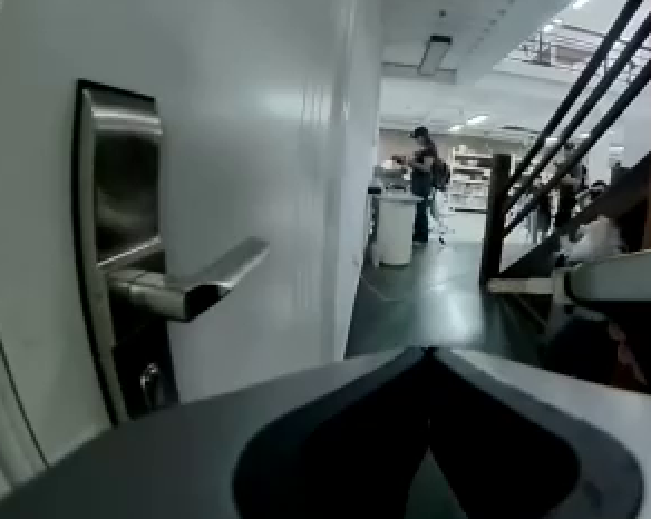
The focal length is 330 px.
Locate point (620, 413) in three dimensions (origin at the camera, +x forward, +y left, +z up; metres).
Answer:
(0.057, -0.063, -0.039)

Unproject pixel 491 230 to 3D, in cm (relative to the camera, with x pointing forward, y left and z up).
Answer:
(284.7, -151.1, 23.0)

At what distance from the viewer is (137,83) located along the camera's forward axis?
0.211 metres

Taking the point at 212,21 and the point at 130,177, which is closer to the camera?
the point at 130,177

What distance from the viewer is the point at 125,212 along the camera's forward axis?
219 mm

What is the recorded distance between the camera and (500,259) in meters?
2.888

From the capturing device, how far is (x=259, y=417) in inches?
3.08

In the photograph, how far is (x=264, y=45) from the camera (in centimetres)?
39.7

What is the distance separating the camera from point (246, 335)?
1.569 ft

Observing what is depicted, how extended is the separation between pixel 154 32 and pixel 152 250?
0.157 metres

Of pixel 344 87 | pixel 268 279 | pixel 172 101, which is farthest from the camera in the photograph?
pixel 344 87

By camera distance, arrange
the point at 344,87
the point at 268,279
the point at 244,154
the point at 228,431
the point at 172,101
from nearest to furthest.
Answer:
the point at 228,431
the point at 172,101
the point at 244,154
the point at 268,279
the point at 344,87

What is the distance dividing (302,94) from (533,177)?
2.156 m

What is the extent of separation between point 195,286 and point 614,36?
6.655 feet

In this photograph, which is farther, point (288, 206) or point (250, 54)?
point (288, 206)

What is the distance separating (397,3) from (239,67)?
3.040 meters

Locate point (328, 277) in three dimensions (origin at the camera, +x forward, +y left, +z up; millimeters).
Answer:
(1091, -9, -57)

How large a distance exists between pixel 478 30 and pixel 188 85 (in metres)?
3.591

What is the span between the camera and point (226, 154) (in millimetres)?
362

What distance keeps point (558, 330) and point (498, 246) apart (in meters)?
1.421

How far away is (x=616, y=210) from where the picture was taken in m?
1.265

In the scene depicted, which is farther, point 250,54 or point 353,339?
point 353,339

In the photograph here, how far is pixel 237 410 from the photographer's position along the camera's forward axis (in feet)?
0.266
